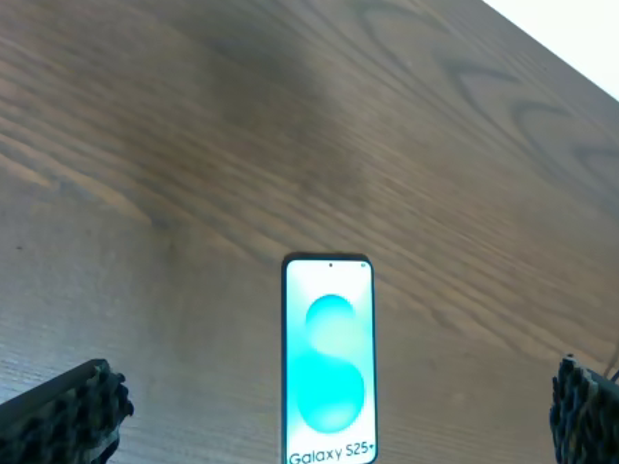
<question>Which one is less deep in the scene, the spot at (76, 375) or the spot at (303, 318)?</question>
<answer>the spot at (76, 375)</answer>
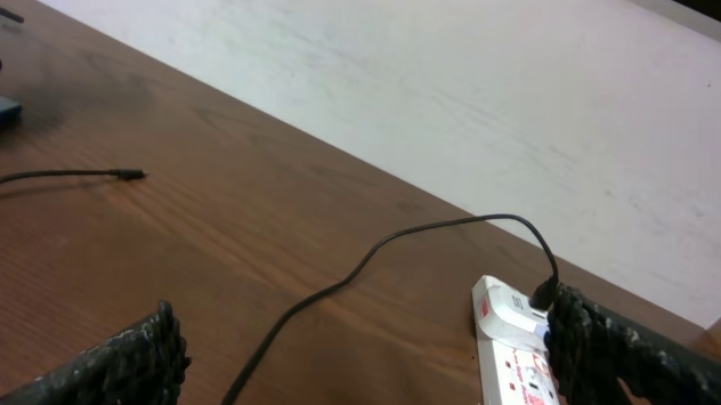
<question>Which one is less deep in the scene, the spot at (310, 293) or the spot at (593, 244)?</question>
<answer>the spot at (310, 293)</answer>
